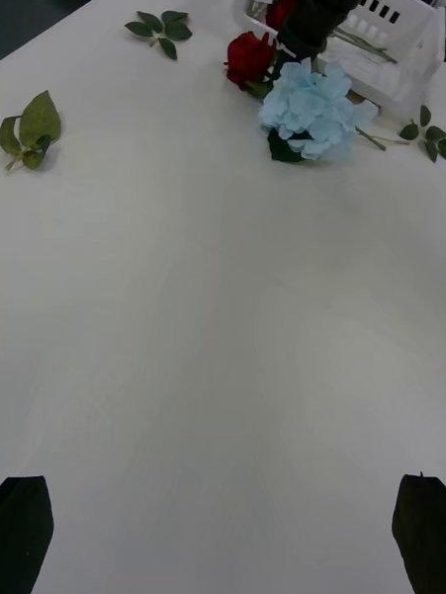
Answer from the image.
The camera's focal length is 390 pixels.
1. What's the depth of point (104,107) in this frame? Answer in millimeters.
Maybe 509 millimeters.
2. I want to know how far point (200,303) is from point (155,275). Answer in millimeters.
Estimated: 56 millimeters.
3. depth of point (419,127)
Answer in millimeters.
It's roughly 753 millimeters from the lens.
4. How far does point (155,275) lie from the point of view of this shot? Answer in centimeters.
Somewhere near 41.1 centimeters.
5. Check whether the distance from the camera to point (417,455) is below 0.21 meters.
No.
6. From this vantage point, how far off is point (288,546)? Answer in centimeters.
32.4 centimeters.
